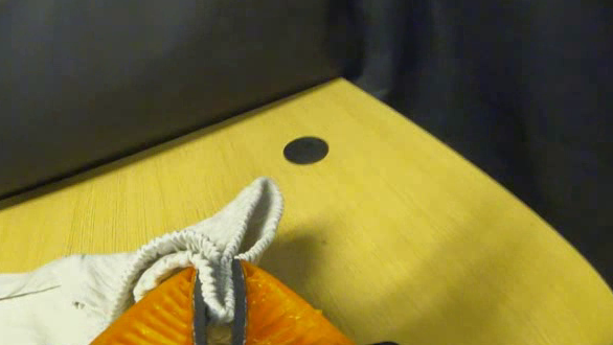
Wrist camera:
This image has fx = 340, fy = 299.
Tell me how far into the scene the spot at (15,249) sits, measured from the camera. approximately 286mm
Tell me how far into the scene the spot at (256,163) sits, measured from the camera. approximately 391mm
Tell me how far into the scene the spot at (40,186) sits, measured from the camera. approximately 378mm
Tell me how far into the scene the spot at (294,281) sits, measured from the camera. approximately 269mm
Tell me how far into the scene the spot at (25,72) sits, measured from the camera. approximately 260mm
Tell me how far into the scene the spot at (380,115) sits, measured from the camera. approximately 437mm
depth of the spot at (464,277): approximately 249mm
